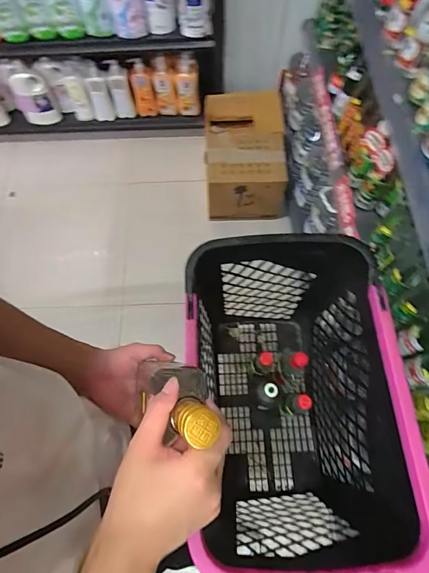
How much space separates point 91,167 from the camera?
1.791 m

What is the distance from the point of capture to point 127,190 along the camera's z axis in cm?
184.8

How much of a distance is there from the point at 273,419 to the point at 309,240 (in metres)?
0.531

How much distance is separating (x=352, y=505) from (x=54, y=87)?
1.694 meters

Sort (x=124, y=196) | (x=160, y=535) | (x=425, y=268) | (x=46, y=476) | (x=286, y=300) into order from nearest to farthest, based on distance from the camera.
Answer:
(x=160, y=535) < (x=46, y=476) < (x=425, y=268) < (x=286, y=300) < (x=124, y=196)

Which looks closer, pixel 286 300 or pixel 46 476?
pixel 46 476

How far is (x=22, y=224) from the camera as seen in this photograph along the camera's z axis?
6.861 feet

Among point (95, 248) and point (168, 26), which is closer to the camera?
point (168, 26)

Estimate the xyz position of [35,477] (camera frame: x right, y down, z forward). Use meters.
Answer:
(-0.148, 0.156, 0.304)

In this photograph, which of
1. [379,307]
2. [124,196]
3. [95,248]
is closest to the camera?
[379,307]

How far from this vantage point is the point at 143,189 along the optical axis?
1.789m

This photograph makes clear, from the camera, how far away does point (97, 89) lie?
4.641 ft

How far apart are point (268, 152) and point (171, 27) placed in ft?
1.779

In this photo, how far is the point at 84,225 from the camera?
209.4 cm

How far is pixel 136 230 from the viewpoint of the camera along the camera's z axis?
2.073 meters

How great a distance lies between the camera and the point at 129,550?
0.280 m

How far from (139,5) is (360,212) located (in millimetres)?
944

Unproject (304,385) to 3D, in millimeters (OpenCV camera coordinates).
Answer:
(242, 263, 996)

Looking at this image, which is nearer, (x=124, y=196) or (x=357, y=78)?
(x=357, y=78)

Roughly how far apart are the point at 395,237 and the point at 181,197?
1.139 meters

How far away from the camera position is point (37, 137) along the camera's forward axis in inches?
62.08

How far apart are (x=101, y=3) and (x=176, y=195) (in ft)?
2.610

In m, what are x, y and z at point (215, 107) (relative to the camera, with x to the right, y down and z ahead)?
(0.001, -0.742, 1.467)
